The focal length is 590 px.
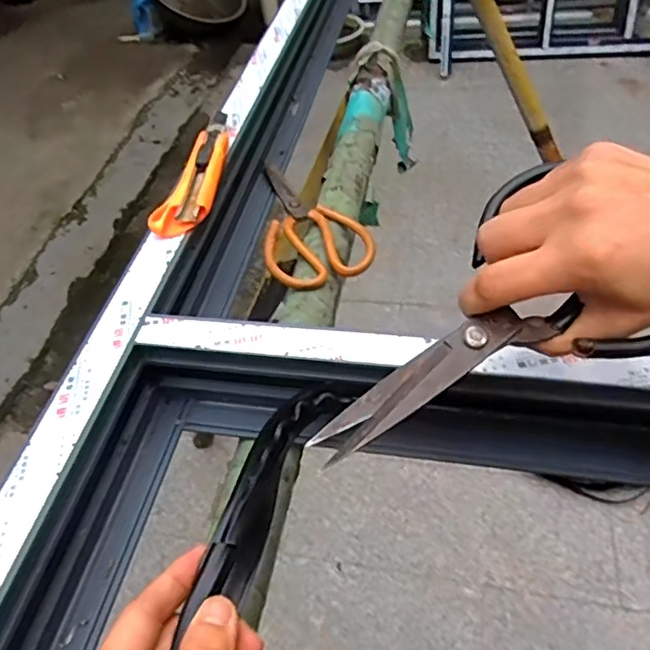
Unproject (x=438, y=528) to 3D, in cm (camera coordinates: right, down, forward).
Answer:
(27.8, 49.9, 144.8)

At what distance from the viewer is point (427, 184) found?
235.2 centimetres

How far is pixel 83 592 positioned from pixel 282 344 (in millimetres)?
197

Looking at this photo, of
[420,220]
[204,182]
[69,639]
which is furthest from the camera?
[420,220]

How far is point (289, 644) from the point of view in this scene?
4.318 feet

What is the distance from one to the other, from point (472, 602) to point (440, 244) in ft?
4.094

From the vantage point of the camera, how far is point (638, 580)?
1.344 metres

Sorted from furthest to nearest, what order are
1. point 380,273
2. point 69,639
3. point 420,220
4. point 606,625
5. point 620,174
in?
point 420,220 > point 380,273 > point 606,625 > point 69,639 > point 620,174

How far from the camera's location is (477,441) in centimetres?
39.2

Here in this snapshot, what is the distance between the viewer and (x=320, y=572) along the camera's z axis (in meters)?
1.423

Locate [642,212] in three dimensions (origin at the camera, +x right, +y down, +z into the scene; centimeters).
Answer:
(14.2, -5.1, 26.5)

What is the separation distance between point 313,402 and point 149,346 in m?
0.123

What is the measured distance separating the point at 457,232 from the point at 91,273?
55.10 inches

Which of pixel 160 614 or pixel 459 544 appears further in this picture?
pixel 459 544

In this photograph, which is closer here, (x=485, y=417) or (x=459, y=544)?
(x=485, y=417)

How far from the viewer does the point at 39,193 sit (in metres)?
2.616

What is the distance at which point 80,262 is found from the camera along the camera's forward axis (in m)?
2.278

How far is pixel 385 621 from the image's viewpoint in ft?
4.370

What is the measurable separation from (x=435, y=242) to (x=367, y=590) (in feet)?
4.139

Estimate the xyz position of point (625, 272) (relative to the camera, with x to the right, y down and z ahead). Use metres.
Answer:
(0.134, -0.023, 0.263)

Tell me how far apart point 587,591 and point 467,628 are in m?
0.288

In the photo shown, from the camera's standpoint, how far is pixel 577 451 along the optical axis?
15.00 inches

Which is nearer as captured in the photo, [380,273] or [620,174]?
[620,174]
